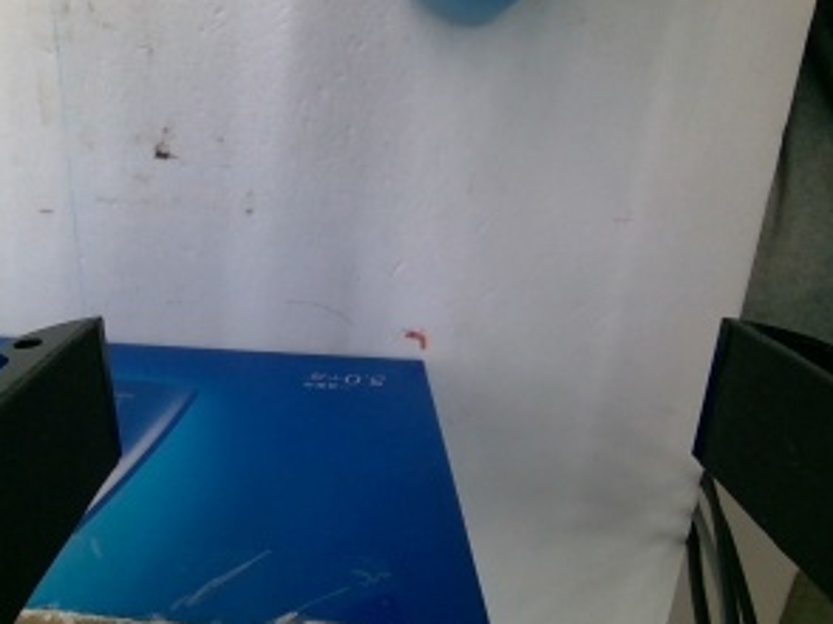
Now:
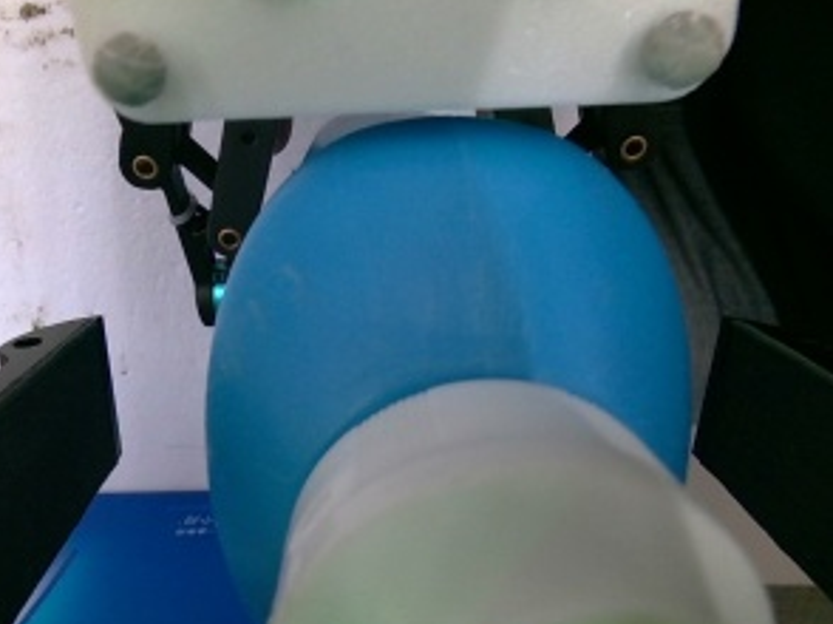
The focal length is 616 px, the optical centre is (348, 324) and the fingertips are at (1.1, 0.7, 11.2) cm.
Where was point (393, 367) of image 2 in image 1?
out of view
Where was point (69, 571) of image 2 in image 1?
[182, 422]
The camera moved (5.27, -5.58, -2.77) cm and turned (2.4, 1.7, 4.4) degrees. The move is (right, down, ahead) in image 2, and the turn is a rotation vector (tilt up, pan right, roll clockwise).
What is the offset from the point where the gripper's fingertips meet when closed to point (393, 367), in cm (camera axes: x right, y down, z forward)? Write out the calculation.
Same point in image 1: out of view, so can't triangulate
Depth ≈ 8.1 cm
Right of the camera = (x − centre x) × depth / focal length = (393 − 348) × 8.1 / 616 = 0.6 cm
Down from the camera = (y − centre y) × depth / focal length = (367 − 324) × 8.1 / 616 = 0.6 cm
Offset = (right, down, depth) − fingertips = (0.6, 0.6, 8.1) − (1.1, 0.7, 11.2) = (-0.5, -0.1, -3.1) cm
Between the fingers? maybe
